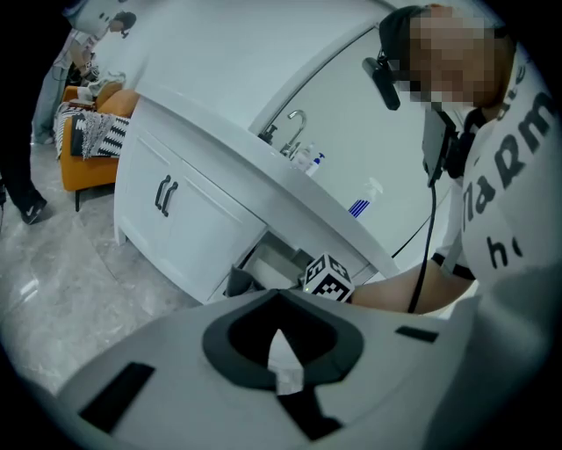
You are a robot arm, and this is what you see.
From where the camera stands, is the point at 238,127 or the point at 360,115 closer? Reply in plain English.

Closer: the point at 238,127

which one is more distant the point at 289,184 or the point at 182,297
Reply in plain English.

I'd go with the point at 182,297.

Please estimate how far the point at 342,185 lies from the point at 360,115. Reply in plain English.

Looks like 0.528 meters.

